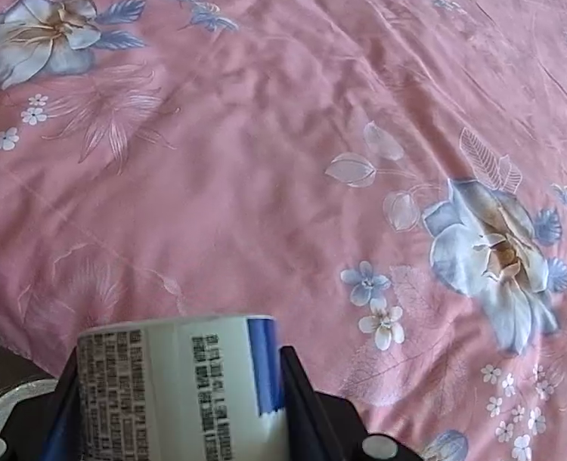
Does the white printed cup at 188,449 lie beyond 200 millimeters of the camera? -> no
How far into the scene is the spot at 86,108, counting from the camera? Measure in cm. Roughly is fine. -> 43
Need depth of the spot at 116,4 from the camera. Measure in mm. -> 540
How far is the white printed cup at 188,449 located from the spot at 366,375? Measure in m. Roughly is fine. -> 0.33
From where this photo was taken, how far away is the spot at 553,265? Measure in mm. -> 519
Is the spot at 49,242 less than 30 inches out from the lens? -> yes
